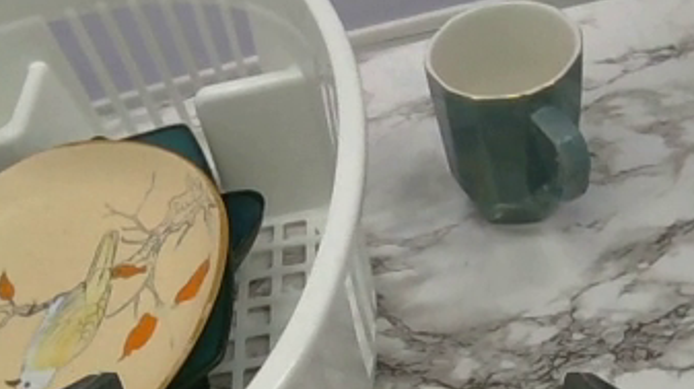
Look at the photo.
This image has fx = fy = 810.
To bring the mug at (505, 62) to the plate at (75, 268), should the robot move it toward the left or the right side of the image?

left

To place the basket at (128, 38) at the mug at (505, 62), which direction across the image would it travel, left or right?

right

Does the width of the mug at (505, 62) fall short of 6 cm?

nope

